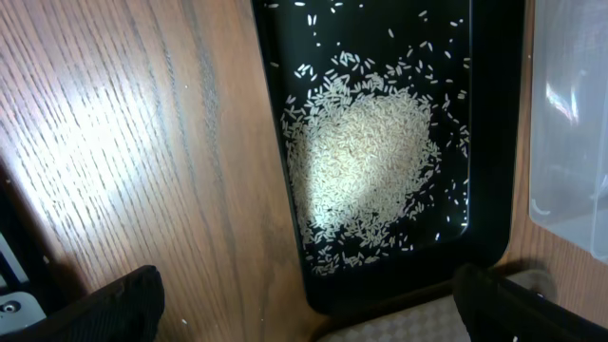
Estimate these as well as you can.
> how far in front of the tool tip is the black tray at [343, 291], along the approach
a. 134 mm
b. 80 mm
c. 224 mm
a
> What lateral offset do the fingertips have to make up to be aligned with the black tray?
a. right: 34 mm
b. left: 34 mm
a
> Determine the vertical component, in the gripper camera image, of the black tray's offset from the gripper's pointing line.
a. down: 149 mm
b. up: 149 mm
a
